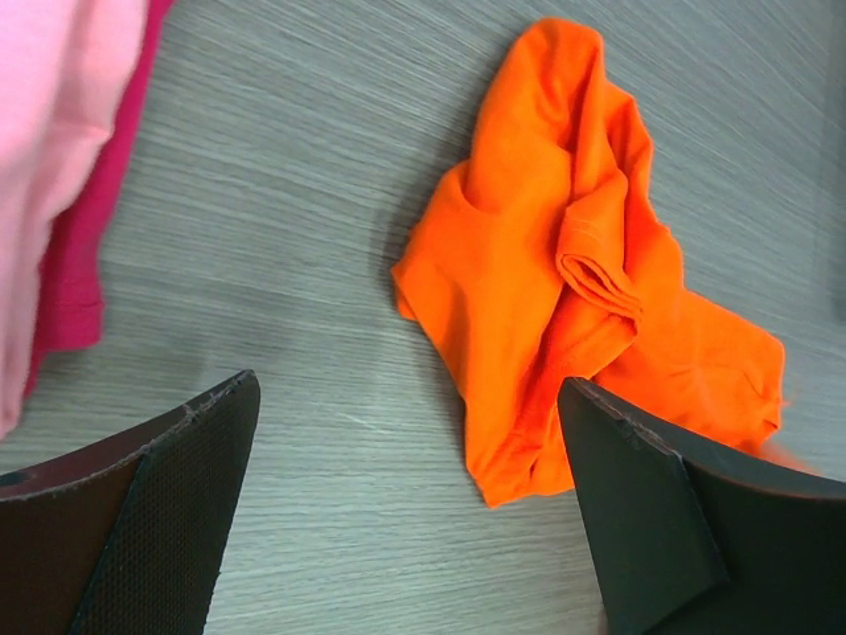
For alignment with the orange cloth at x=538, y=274, would you move the gripper left or right? Looks like right.
Question for the scene: gripper goes 7 centimetres ahead in its facing direction — is the orange cloth still beyond it? Yes.
